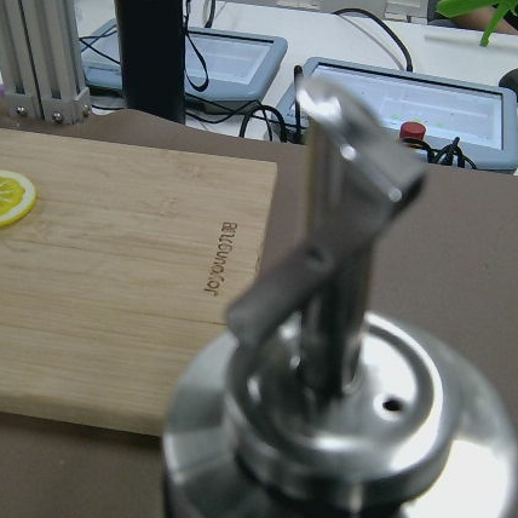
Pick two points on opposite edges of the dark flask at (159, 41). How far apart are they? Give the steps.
Real size ≈ 6.9 cm
Edges: (119, 43), (185, 40)
Apparent size = √((185 − 119)² + (43 − 40)²) = 66 px
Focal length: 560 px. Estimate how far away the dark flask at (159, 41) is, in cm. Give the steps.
Distance = focal length × real size / apparent size = 560 × 6.9 / 66 = 58.5 cm
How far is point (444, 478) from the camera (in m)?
0.17
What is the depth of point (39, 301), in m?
0.32
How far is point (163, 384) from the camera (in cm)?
28.1
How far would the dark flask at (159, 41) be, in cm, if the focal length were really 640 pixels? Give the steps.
Distance = focal length × real size / apparent size = 640 × 6.9 / 66 = 66.9 cm
